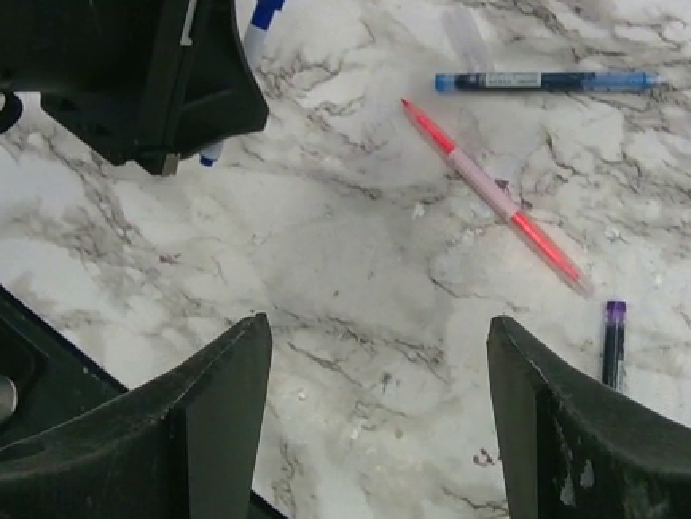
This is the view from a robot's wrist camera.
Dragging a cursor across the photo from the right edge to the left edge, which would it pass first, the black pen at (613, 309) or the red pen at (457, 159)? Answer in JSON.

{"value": "the black pen"}

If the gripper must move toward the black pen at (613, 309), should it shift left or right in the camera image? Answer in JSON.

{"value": "right"}

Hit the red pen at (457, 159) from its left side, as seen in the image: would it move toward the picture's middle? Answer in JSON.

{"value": "no"}

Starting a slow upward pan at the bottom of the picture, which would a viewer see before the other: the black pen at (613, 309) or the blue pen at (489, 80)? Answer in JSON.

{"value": "the black pen"}

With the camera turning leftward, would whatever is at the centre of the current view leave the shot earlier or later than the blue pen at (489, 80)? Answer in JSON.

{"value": "later"}

